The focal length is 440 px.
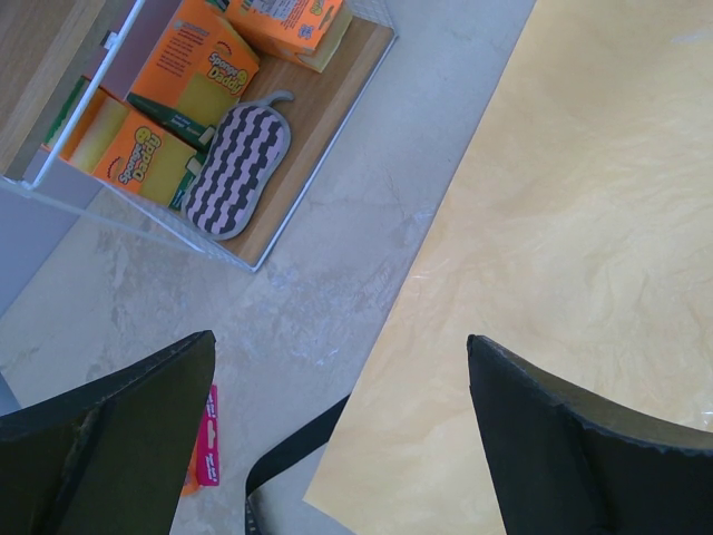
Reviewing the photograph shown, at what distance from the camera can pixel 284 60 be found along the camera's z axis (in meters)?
0.483

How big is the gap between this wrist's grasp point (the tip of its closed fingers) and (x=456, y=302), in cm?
26.0

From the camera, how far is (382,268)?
424 millimetres

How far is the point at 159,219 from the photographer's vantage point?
417mm

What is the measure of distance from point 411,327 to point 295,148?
0.223 meters

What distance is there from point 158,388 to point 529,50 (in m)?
0.445

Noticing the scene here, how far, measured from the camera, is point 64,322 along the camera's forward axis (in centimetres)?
53.5

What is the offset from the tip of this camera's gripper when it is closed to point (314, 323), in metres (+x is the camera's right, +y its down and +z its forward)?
(-0.041, 0.028, 0.287)

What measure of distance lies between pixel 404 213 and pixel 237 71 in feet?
0.796

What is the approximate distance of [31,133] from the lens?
237 millimetres

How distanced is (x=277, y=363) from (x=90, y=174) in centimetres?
24.8

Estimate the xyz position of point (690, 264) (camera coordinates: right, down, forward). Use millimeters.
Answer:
(261, -5, 344)

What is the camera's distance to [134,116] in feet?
1.300

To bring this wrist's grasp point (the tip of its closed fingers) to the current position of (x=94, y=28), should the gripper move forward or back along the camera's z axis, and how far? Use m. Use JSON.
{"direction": "forward", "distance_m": 0.088}

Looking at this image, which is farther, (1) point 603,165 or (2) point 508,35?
(2) point 508,35

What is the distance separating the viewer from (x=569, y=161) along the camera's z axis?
0.385m

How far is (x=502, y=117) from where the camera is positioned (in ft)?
1.346

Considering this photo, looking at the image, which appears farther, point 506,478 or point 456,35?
point 456,35

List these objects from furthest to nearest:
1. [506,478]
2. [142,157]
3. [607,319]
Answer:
1. [142,157]
2. [607,319]
3. [506,478]

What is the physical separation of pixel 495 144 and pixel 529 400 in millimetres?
357

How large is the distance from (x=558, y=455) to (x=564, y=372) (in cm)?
31.0

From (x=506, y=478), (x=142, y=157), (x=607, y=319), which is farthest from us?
(x=142, y=157)

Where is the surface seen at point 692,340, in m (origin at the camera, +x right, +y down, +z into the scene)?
(0.256, 0.054, 0.335)

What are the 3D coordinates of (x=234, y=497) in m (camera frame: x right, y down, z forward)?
(-0.129, 0.225, 0.428)

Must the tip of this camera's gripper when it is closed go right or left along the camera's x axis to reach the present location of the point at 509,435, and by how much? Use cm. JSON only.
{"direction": "right", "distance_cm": 4.4}

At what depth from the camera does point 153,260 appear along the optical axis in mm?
509

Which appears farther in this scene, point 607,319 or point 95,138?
point 95,138
